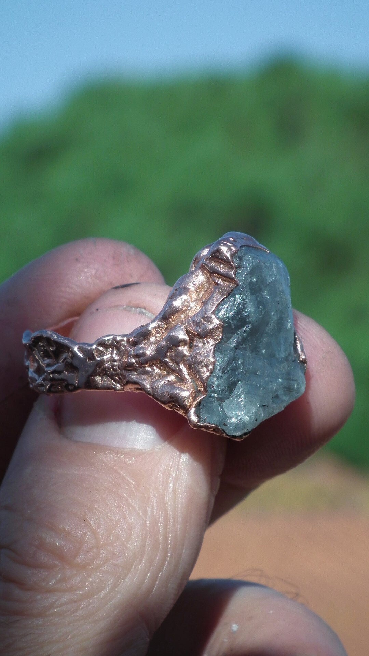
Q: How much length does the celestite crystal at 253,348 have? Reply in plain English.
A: Along its longest axis, the celestite crystal at 253,348 measures 2.1 centimetres.
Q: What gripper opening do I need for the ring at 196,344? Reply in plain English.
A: The true width of the ring at 196,344 is 2.0 centimetres.
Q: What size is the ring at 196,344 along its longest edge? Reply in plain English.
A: Lengthwise, the ring at 196,344 comes in at around 3.1 centimetres.
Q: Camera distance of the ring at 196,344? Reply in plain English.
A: The ring at 196,344 sits 9.7 centimetres from the camera.
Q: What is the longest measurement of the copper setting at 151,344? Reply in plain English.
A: Measured end to end, the copper setting at 151,344 is approximately 3.1 centimetres.
